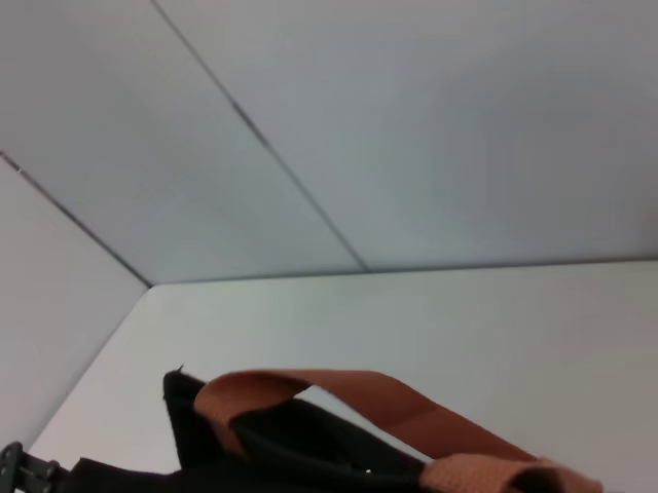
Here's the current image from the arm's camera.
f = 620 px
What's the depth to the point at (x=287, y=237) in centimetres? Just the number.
63.0
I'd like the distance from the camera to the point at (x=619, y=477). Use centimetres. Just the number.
35.3
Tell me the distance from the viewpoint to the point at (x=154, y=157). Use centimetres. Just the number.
61.7
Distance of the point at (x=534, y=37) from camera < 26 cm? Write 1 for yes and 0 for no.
0
